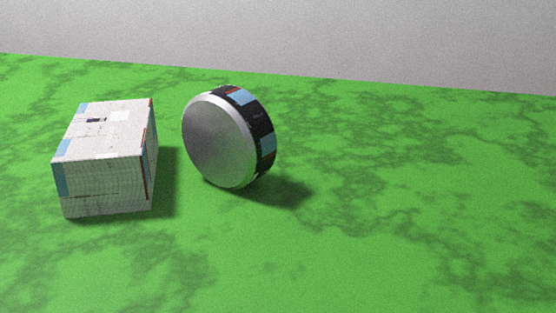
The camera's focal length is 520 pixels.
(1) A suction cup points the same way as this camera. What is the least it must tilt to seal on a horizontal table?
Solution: 63 deg
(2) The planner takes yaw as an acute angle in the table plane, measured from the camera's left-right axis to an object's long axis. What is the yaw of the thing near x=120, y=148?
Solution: 81 deg
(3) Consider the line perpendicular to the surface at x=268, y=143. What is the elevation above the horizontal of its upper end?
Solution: 8 deg
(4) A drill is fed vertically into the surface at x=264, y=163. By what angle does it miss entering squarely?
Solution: 73 deg
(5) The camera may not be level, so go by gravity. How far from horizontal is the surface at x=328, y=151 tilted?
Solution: 0 deg
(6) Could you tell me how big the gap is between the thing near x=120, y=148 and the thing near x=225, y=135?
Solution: 3 centimetres
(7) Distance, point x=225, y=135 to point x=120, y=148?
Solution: 8 centimetres
